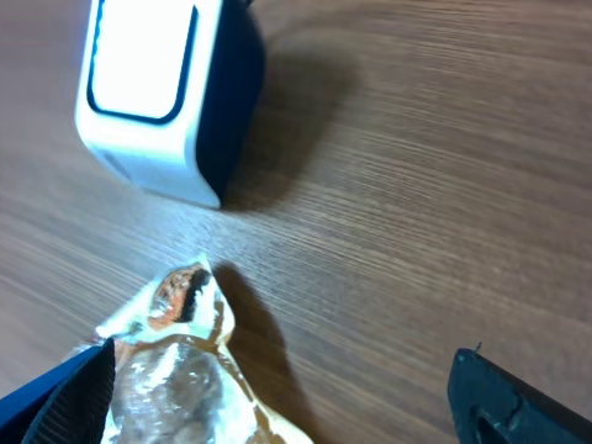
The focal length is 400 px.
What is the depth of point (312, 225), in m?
0.225
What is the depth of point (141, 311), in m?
0.234
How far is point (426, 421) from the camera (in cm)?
18.0
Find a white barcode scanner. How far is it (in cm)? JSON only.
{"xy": [174, 62], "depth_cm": 19.4}
